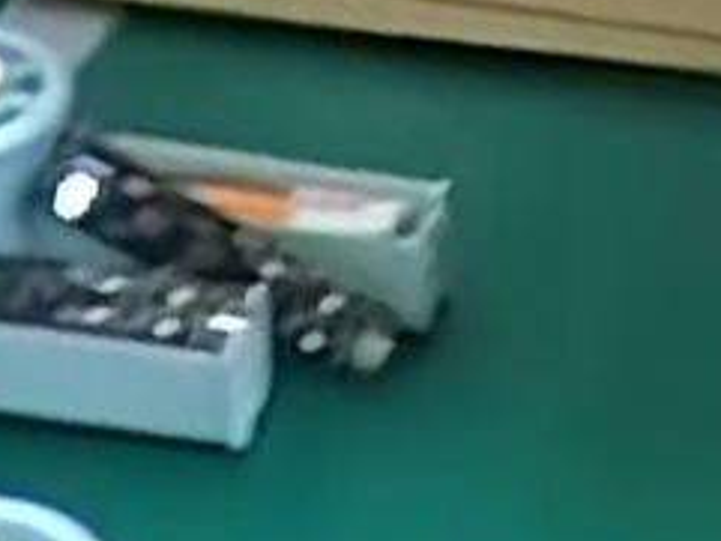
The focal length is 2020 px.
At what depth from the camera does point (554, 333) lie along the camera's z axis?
504mm

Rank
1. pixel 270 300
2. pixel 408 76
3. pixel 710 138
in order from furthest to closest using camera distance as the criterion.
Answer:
pixel 408 76 > pixel 710 138 > pixel 270 300

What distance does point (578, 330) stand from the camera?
0.504 metres

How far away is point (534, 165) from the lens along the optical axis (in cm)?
52.1

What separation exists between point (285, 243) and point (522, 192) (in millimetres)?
72

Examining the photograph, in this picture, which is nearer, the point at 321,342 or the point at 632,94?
the point at 321,342

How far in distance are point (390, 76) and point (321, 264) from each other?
0.421 ft

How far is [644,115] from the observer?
1.784 feet

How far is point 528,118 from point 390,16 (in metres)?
0.071

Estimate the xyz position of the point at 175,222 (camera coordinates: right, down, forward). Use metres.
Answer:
(-0.043, -0.011, 0.478)

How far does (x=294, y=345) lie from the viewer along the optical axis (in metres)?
0.480

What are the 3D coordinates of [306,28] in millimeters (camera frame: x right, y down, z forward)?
(-16, -72, 604)

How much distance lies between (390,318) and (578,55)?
13.2 cm

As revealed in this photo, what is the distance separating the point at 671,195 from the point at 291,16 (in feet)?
0.532

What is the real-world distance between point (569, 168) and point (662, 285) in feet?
0.139

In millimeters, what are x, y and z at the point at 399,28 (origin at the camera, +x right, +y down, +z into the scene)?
(12, -72, 604)

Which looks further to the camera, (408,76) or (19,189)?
(408,76)

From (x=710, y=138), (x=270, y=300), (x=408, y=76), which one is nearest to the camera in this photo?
(x=270, y=300)

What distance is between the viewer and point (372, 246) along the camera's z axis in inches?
18.76

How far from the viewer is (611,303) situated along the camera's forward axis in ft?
1.649

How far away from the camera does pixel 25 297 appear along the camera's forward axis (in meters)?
0.462

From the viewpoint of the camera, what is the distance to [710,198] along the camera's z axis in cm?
50.1

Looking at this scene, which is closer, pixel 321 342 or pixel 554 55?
pixel 321 342
